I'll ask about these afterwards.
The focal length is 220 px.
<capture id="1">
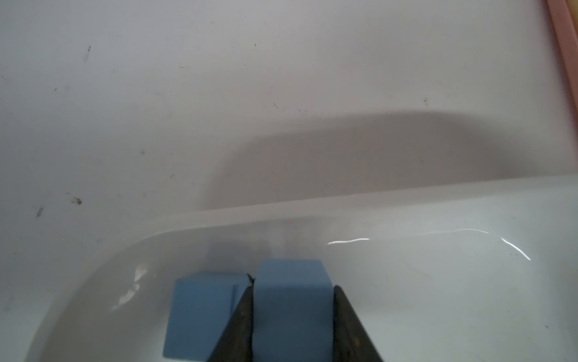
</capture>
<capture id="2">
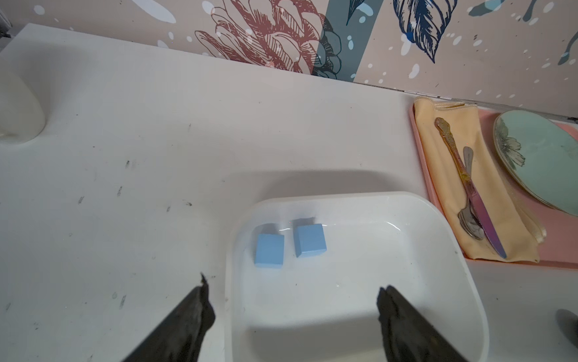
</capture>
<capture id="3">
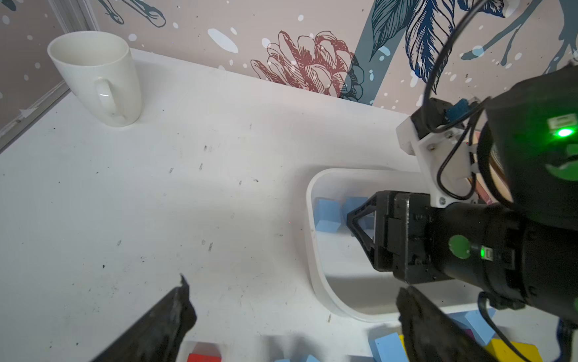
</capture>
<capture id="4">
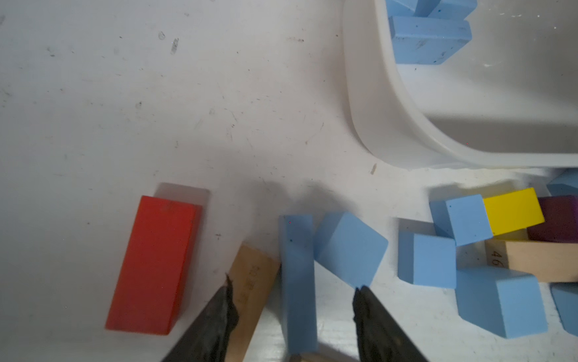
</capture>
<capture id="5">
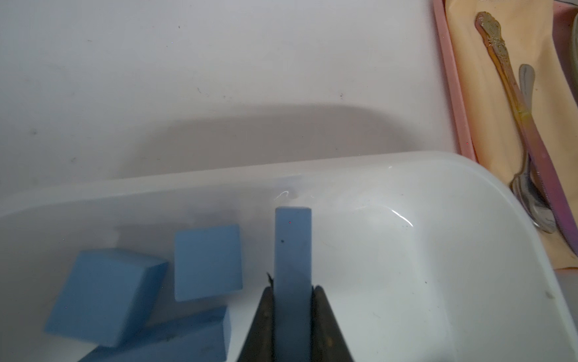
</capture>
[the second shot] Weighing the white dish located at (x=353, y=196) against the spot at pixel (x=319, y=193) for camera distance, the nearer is the white dish located at (x=353, y=196).
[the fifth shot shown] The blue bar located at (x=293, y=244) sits 8.5 centimeters from the camera.
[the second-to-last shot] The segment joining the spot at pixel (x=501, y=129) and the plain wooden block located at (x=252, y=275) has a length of 22.1 centimeters.
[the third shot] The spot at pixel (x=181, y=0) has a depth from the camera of 41.0 centimeters.
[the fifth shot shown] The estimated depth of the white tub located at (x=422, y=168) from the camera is 11.2 centimeters.
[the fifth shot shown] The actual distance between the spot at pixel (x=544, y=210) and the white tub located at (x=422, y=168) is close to 15.0 centimeters.
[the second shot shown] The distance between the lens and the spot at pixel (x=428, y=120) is 38.8 centimeters.
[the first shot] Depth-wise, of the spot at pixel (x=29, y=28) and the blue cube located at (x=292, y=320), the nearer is the blue cube located at (x=292, y=320).
